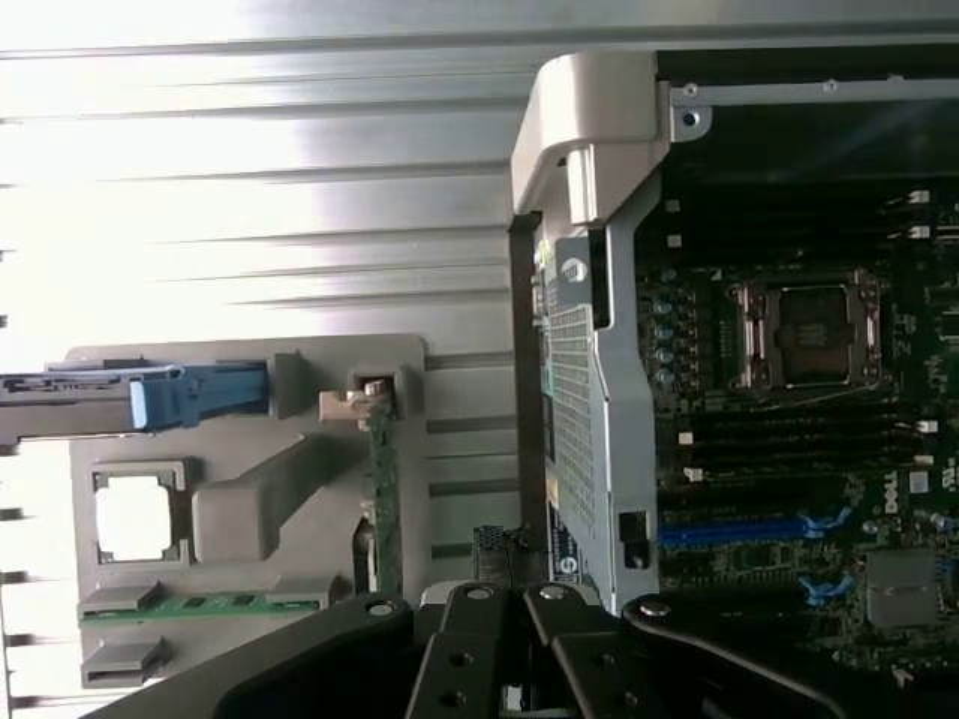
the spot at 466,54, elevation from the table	0.0 centimeters
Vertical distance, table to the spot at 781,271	1.7 centimeters
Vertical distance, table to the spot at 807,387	1.8 centimeters
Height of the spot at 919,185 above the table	2.3 centimeters
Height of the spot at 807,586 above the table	2.2 centimeters
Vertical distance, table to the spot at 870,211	1.9 centimeters
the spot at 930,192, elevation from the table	1.5 centimeters
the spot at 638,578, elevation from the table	16.6 centimeters
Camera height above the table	36.9 centimeters
